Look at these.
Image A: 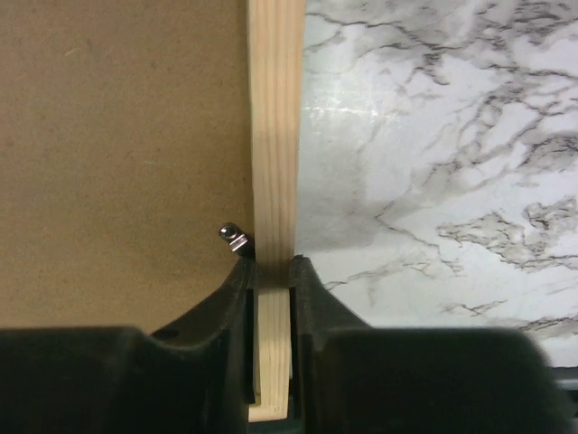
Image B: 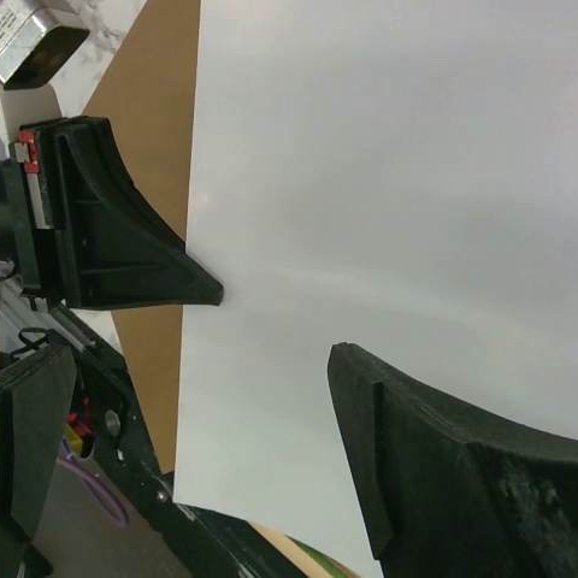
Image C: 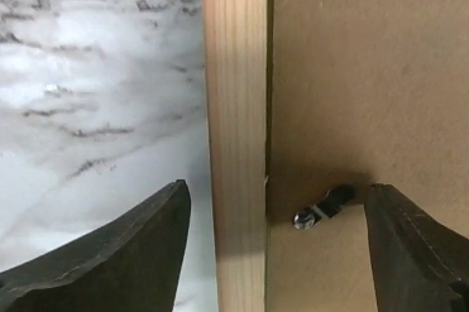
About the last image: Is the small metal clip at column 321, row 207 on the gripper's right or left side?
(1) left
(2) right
(2)

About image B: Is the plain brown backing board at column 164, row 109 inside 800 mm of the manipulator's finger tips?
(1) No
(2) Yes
(2)

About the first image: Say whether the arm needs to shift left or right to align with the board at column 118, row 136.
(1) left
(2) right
(1)

